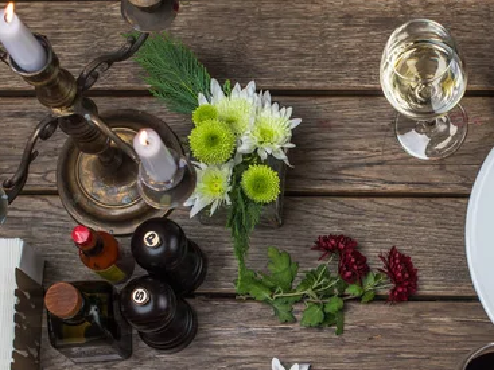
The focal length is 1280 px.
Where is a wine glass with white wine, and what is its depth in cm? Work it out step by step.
Position in the image: (426, 89)
Opposite edges: (415, 20), (436, 159)
Span in the image = sqrt((436 - 415)^2 + (159 - 20)^2) = 141 px
Actual span: about 12.6 cm
Distance = focal length * actual span / span in the image = 1280 * 12.6 / 141 = 114.4 cm
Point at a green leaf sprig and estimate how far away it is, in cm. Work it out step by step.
Position in the image: (304, 289)
Opposite edges: (238, 277), (369, 302)
Span in the image = sqrt((369 - 238)^2 + (302 - 277)^2) = 133 px
Actual span: about 12.2 cm
Distance = focal length * actual span / span in the image = 1280 * 12.2 / 133 = 117.4 cm
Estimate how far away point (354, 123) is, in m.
1.202
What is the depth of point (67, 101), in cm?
100.1
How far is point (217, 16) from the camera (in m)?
1.218
